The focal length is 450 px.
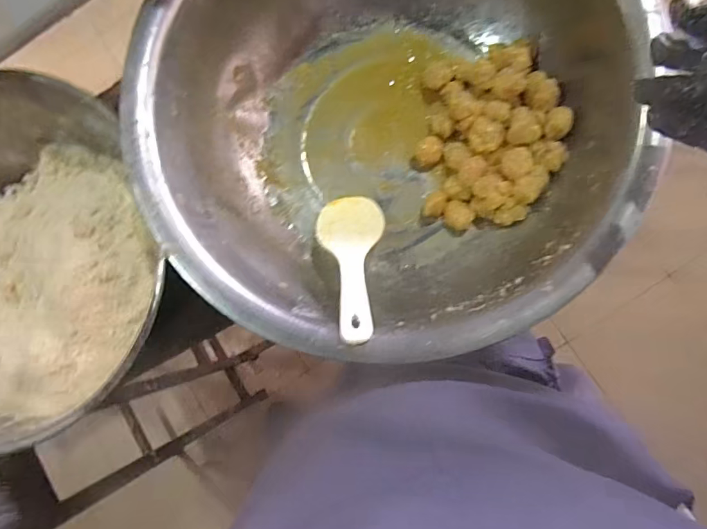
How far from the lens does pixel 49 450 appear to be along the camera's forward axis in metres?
1.152

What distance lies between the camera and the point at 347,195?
1.503 ft

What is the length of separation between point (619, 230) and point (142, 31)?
1.309ft

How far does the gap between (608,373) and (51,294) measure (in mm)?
1079

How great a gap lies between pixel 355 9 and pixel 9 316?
0.457 m

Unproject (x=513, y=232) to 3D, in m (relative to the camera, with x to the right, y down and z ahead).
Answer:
(0.149, -0.030, 0.415)

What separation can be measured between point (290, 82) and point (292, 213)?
143mm

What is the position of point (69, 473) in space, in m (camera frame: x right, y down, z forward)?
(-0.770, 0.568, 1.213)

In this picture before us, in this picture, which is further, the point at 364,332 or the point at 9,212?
the point at 9,212

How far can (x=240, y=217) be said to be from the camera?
1.424 feet

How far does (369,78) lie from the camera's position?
47.2 centimetres

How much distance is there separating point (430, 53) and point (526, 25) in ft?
0.307

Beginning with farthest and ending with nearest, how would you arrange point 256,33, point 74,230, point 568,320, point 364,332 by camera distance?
point 568,320 > point 256,33 > point 74,230 > point 364,332

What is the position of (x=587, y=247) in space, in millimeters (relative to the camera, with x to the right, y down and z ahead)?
(165, -12, 315)

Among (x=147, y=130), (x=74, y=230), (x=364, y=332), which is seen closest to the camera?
(x=364, y=332)

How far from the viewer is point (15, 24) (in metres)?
0.382

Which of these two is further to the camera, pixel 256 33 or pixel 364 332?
pixel 256 33

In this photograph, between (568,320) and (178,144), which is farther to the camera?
(568,320)

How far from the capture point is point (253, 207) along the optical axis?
45.0 cm

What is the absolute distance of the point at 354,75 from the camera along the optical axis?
47.5 centimetres

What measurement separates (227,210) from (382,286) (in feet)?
0.543

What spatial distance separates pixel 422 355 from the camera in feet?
1.018

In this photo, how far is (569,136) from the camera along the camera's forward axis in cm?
40.6
